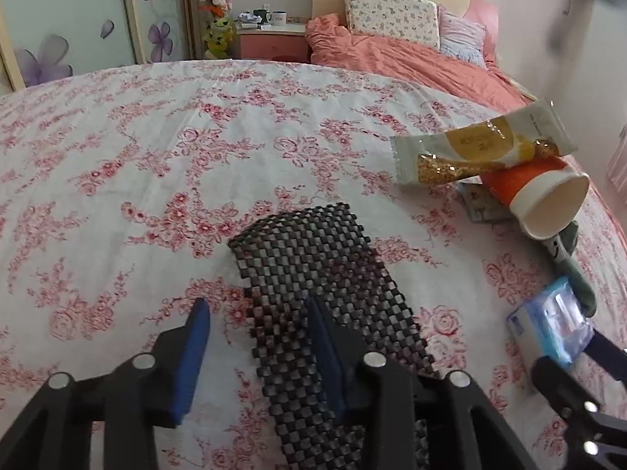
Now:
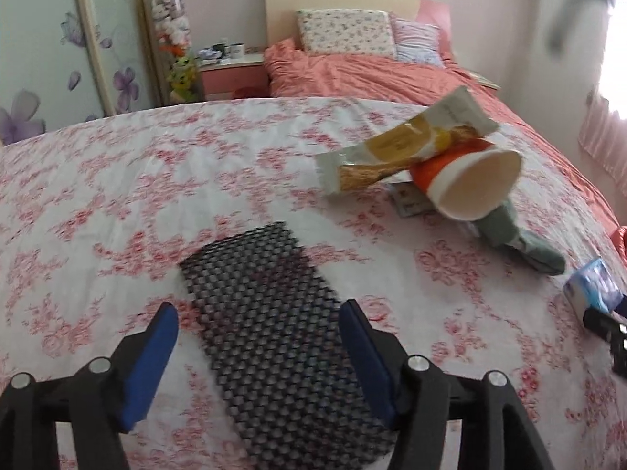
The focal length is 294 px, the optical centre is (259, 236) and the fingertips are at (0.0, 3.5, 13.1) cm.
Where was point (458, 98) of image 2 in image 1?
[543, 110]
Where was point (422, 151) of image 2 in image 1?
[506, 157]
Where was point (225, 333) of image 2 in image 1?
[279, 332]
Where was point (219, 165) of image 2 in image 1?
[277, 129]
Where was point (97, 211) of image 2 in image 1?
[129, 163]
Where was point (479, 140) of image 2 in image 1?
[557, 158]
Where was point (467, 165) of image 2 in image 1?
[554, 184]
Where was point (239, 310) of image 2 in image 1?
[296, 305]
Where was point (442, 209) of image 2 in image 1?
[524, 224]
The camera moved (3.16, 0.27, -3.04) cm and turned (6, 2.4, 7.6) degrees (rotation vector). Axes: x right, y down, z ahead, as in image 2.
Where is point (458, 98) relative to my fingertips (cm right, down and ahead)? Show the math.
Same point in image 1: (543, 110)
Lens distortion: too large to triangulate
Depth ≈ 16.3 cm
Right of the camera ≈ 14.7 cm
Down from the camera ≈ -10.2 cm
From the fingertips = (right, down, depth) − fingertips = (14.7, -10.2, 16.3) − (0.0, 3.5, 13.1) = (14.7, -13.7, 3.2) cm
Between the fingers? no
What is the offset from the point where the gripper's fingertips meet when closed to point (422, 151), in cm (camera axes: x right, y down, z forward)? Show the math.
Same point in image 1: (506, 157)
Lens distortion: too large to triangulate
Depth ≈ 17.4 cm
Right of the camera ≈ 11.2 cm
Down from the camera ≈ -5.8 cm
From the fingertips = (right, down, depth) − fingertips = (11.2, -5.8, 17.4) − (0.0, 3.5, 13.1) = (11.2, -9.3, 4.3) cm
Between the fingers? no
